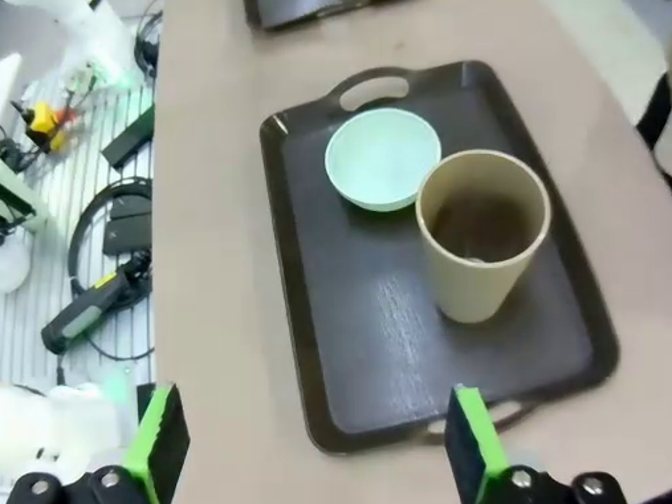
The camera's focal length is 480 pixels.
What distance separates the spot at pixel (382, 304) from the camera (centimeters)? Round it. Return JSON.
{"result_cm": 45}
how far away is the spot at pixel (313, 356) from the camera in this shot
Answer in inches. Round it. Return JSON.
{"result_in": 18}
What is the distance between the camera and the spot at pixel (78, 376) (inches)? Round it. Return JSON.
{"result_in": 26}
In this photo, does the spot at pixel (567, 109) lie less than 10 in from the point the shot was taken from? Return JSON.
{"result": false}
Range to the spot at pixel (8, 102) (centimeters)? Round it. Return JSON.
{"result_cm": 100}
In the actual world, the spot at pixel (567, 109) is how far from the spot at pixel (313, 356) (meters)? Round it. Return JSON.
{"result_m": 0.38}
